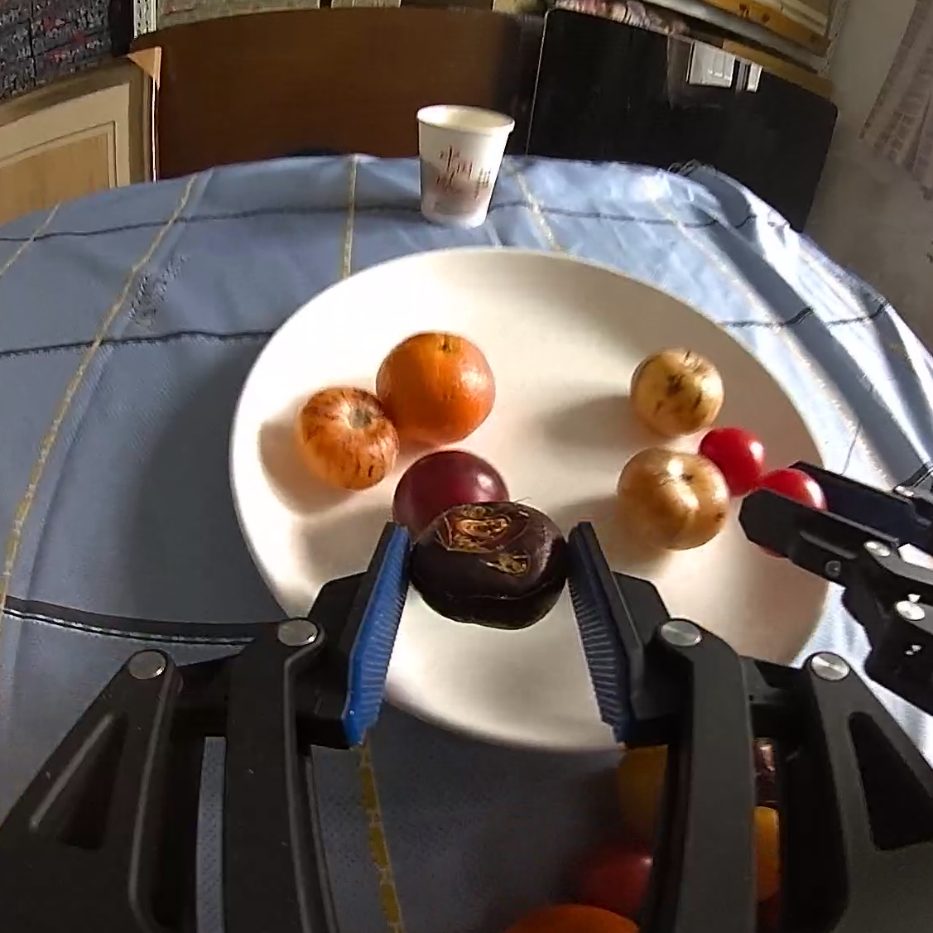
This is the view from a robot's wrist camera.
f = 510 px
Grasp planning: width of the orange located at (436, 384)? Answer in cm. No need to be exact.

Around 4 cm.

Quick one: depth of the white plate? Answer in cm. No need to be exact.

Around 28 cm.

Which is the far one, the orange located at (436, 384) or the paper cup located at (464, 141)?

The paper cup.

